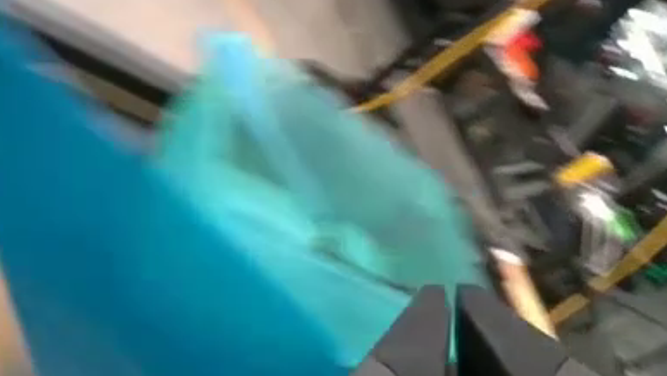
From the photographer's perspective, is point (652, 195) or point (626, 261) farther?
point (652, 195)

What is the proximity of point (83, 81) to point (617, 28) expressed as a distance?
352.6 cm

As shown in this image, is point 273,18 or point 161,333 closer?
point 161,333

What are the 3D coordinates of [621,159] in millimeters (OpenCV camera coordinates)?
(1667, -167, 3077)

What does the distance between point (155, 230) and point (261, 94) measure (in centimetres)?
12.8

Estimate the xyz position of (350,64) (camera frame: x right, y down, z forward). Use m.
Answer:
(0.108, -0.710, 3.269)

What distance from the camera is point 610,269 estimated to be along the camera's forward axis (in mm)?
1906

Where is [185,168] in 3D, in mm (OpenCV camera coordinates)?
(-56, -7, 222)

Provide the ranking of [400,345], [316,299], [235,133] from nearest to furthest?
[400,345], [316,299], [235,133]

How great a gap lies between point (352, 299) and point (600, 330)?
3.266 m

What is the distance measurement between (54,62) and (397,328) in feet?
0.836

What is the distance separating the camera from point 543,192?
276.9 centimetres

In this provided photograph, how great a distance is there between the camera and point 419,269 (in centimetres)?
33.8

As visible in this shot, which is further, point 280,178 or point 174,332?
point 280,178

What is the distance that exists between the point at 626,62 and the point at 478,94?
0.957m

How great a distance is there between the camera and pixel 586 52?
3284mm

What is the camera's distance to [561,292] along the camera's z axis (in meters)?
2.201

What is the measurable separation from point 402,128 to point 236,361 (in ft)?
10.167

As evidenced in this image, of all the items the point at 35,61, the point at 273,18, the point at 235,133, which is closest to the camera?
the point at 35,61

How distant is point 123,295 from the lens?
20.0cm

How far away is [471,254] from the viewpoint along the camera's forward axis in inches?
12.86

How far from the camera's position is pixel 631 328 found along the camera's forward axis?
9.572 feet

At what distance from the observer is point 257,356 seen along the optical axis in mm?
198
